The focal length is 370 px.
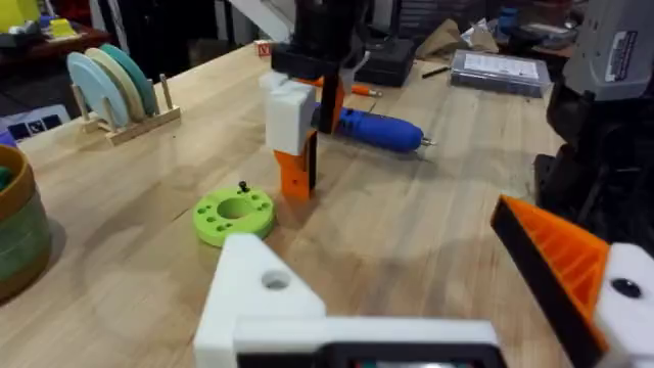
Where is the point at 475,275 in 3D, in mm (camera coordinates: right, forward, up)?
(151, 371, -87)

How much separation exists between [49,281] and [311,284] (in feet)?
0.79

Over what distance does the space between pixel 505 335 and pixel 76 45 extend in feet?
5.16

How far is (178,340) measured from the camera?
0.30m

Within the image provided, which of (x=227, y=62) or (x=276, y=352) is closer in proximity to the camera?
(x=276, y=352)

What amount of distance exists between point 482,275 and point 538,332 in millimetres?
68

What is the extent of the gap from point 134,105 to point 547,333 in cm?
57.4

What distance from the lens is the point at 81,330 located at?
0.30 m

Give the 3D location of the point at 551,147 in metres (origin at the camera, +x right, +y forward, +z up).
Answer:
(0.364, 0.596, 0.064)

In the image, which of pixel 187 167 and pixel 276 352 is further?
pixel 187 167

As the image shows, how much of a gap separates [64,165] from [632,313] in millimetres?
592

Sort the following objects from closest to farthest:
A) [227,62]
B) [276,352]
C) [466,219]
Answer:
1. [276,352]
2. [466,219]
3. [227,62]

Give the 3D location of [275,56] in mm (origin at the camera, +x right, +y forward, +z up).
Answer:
(-43, 330, 116)

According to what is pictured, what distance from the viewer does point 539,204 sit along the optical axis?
0.46 meters

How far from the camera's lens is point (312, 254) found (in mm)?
385

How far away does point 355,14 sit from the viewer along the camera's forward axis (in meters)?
0.33

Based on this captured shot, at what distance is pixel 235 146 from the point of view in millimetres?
556

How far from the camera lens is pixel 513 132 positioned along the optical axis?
24.99 inches

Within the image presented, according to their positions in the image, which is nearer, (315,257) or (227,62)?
(315,257)

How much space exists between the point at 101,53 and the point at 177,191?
23.5cm

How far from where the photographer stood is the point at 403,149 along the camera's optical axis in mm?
546

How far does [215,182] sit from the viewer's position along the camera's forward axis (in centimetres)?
48.1

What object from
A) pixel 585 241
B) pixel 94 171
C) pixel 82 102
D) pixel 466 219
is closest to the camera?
pixel 585 241
